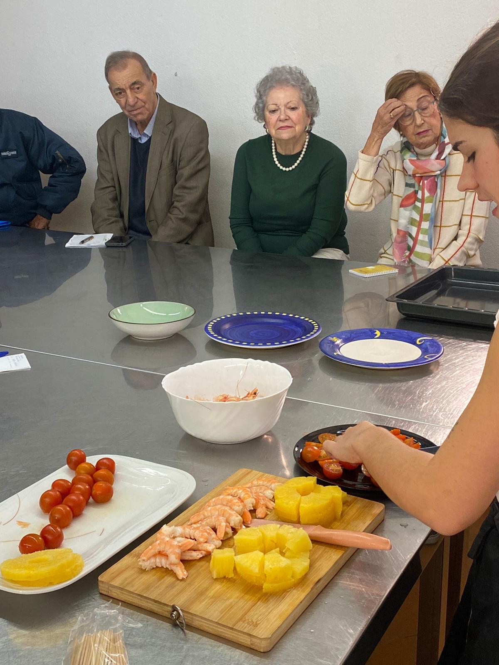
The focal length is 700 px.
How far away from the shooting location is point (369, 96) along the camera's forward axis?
3971 mm

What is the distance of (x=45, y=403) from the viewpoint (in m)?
1.42

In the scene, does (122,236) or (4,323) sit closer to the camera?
(4,323)

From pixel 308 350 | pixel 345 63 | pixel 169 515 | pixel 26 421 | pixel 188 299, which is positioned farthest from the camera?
pixel 345 63

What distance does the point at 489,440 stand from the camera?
2.51 ft

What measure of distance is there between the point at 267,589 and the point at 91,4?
4686mm

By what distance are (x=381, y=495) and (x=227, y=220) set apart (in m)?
3.78

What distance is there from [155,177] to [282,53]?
106 centimetres

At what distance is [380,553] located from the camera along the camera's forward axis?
0.91 meters

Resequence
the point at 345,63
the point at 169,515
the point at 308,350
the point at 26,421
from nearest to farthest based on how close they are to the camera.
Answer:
1. the point at 169,515
2. the point at 26,421
3. the point at 308,350
4. the point at 345,63

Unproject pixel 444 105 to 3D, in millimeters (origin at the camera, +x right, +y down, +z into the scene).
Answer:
(250, -291, 898)

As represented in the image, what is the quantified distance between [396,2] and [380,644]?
11.5 feet

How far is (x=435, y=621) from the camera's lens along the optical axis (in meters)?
1.25

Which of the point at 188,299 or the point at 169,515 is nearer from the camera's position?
the point at 169,515

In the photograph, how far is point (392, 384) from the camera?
4.85 ft

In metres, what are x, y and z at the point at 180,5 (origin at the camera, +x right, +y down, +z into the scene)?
(-0.42, -2.02, 4.32)

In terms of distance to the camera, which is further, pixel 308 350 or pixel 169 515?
pixel 308 350

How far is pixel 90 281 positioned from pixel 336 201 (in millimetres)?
1467

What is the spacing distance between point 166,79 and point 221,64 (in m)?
0.41

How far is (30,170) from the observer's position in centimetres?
449

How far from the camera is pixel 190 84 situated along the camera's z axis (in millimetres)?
4465

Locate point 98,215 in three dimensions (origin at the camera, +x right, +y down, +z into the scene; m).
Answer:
(-0.90, -0.70, 4.16)

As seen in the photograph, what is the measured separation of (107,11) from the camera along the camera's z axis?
15.1ft
